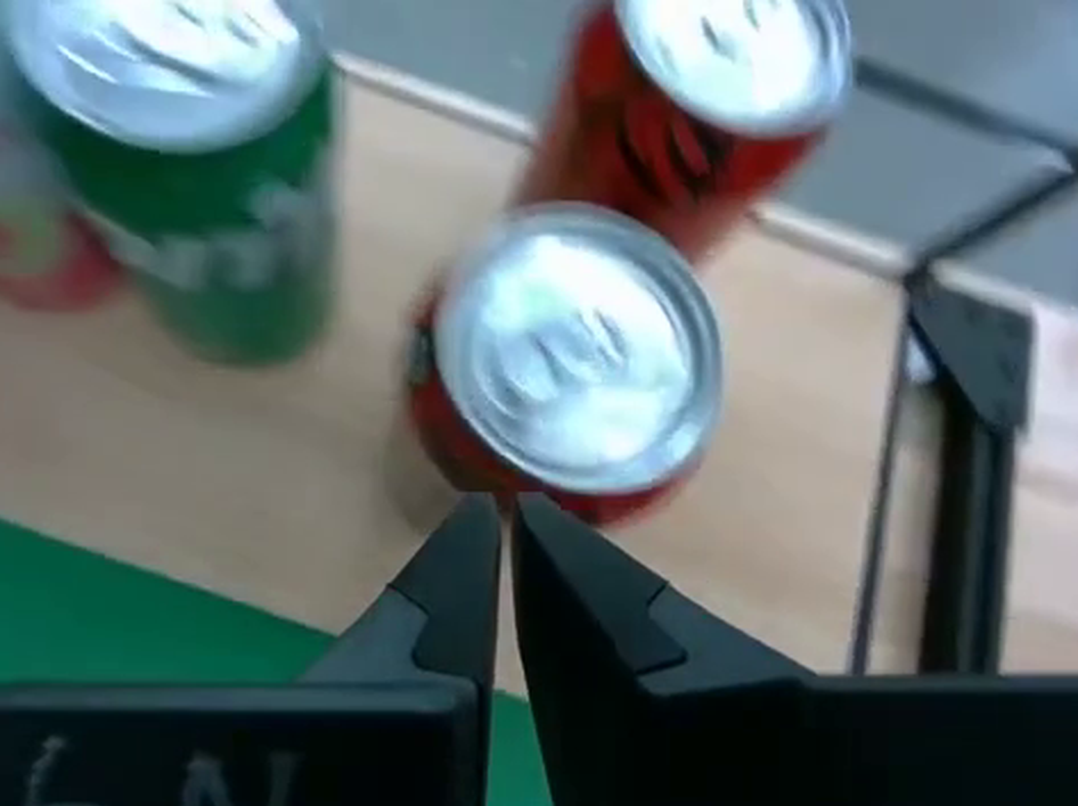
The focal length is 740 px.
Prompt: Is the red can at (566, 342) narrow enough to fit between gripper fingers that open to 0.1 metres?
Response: Yes

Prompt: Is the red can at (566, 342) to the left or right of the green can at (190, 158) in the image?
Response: Right

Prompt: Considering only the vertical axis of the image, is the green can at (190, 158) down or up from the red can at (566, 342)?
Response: Up

